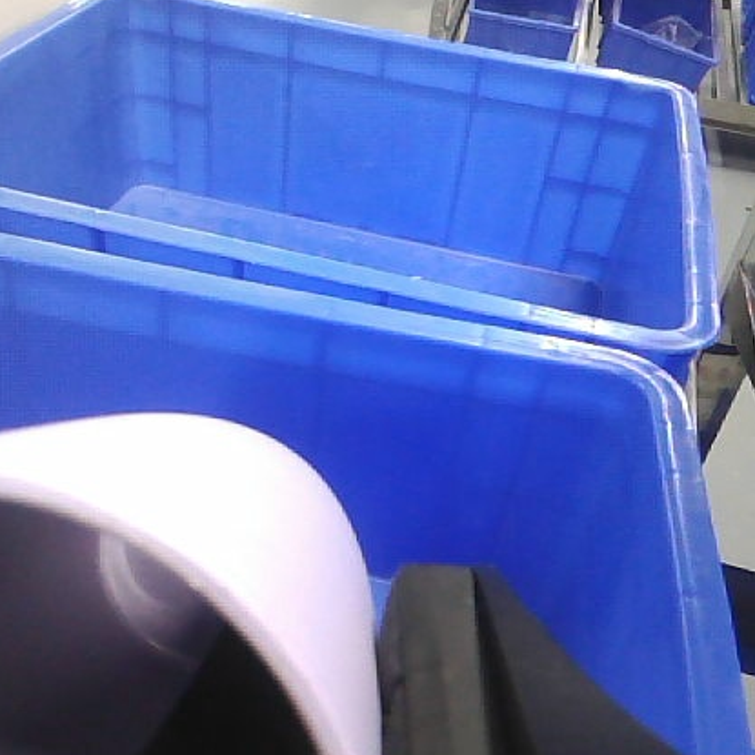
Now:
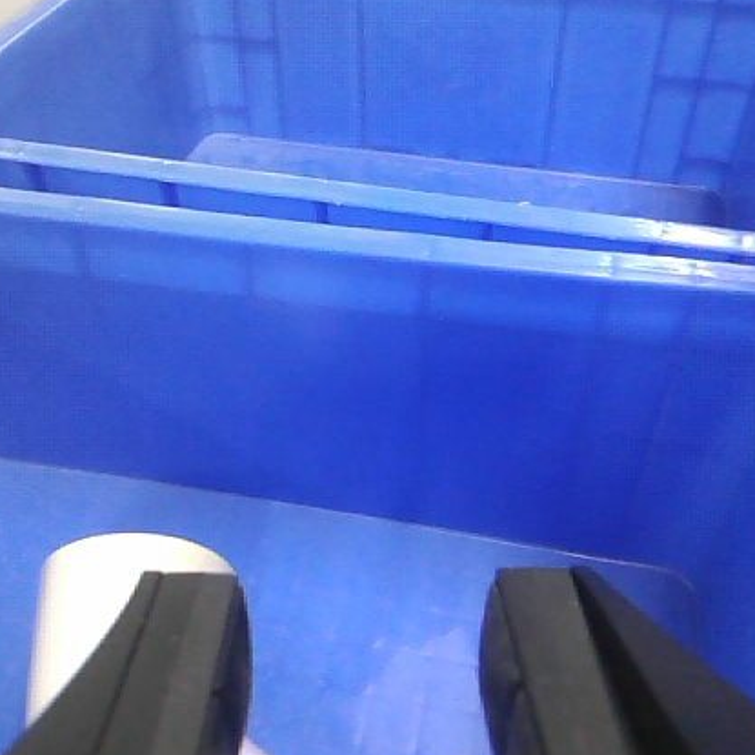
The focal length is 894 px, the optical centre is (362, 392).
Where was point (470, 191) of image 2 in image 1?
[378, 262]
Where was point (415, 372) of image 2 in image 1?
[310, 417]
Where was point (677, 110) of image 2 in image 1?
[565, 206]
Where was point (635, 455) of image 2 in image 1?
[499, 505]
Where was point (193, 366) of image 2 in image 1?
[106, 399]
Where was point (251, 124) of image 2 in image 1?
[179, 180]
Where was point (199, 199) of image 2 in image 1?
[125, 247]
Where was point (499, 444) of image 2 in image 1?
[381, 489]
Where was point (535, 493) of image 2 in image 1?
[412, 536]
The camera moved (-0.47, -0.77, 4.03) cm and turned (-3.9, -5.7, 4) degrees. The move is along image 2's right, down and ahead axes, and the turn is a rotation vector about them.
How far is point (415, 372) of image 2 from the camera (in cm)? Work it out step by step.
Same point in image 1: (310, 417)
Lens distortion: small
With the camera's turn undone = (310, 417) rotated by (3.9, 5.7, -4) degrees = (399, 357)
Shift in x = 399 - 415 = -16 px
Pixels from centre = 399 - 362 = 37 px
Depth = (focal length * move right - pixels from centre * move ahead) / shift = (894 * (-0.47) - 37 * 4.03) / (-16) = (-420.18 - 149.11) / (-16) = -569.29 / (-16) = 35.6 cm
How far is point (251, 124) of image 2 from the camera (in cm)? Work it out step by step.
Same point in image 1: (179, 180)
Lens distortion: small
With the camera's turn undone = (179, 180) rotated by (3.9, 5.7, -4) degrees = (251, 129)
Shift in y = 129 - 124 = 5 px, too small to triangulate
Depth: about 70.0 cm
